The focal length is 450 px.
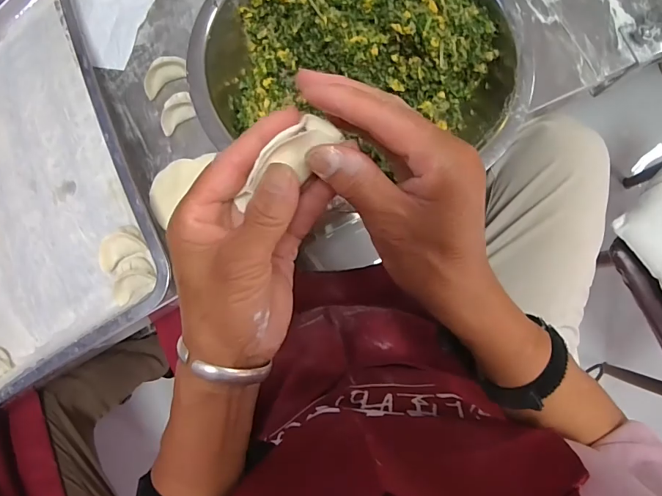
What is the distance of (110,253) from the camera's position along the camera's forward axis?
40.8cm

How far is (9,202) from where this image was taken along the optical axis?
0.447m

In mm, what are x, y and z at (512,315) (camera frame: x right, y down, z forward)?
(103, 37, 240)

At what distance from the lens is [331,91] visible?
0.214 m

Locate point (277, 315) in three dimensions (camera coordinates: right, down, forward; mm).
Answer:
(-30, 38, 250)

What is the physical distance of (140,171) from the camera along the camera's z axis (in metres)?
0.433

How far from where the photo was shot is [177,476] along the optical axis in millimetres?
245

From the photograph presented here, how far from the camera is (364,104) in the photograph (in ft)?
0.680

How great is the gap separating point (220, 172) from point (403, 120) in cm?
9.7

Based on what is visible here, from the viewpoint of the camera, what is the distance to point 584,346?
969 mm

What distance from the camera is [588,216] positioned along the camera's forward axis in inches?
15.91

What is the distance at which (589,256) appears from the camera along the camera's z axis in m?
0.413

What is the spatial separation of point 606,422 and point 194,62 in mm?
427

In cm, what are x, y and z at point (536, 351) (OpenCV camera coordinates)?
(12.0, 5.9, 24.0)
